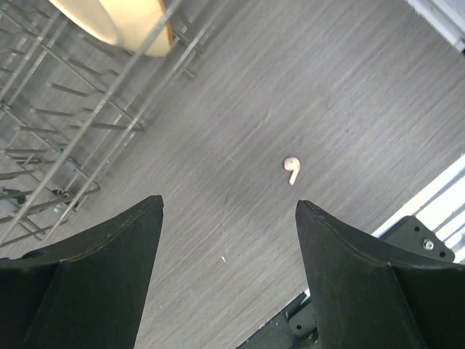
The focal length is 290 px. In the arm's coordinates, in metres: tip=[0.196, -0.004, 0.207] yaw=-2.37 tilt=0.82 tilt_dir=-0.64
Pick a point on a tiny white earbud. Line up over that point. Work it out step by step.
Tiny white earbud: at (291, 163)
Where the gripper would land: (258, 178)
Error right in the image ≈ 0.039 m
Error up in the image ≈ 0.018 m
Image right, in the arm's axes = (cos(yaw), sin(yaw)) = (cos(-2.37), sin(-2.37)) = (-0.717, -0.697)
Image up, in the arm's axes = (-sin(yaw), cos(yaw)) = (0.697, -0.717)
Move = error right × image right + error up × image up = 0.039 × (-0.717, -0.697) + 0.018 × (0.697, -0.717) = (-0.015, -0.040) m
New position = tip + move = (0.196, -0.004) + (-0.015, -0.040) = (0.181, -0.044) m
Distance to move = √((-0.015)² + (-0.040)²) = 0.043 m
Already lined up (within 0.02 m)? 0.043 ≥ 0.02, so no
